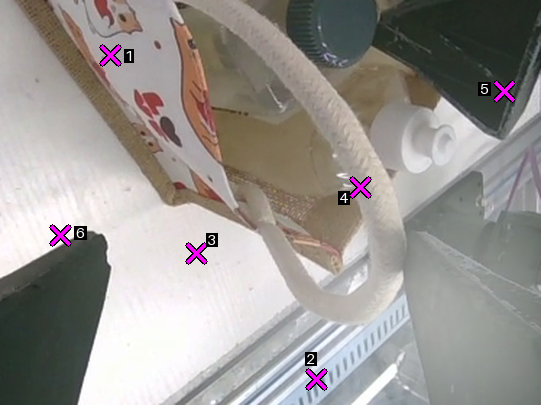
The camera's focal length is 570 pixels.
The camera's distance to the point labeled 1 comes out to 9.7 in.
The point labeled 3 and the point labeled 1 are 7.7 in apart.
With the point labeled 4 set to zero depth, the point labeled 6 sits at 7.8 in.
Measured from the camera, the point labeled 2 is 21.7 in away.
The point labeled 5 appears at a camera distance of 8.4 in.
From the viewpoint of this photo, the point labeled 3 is 16.2 in away.
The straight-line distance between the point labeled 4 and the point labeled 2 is 17.6 in.
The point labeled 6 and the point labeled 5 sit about 10.0 in from each other.
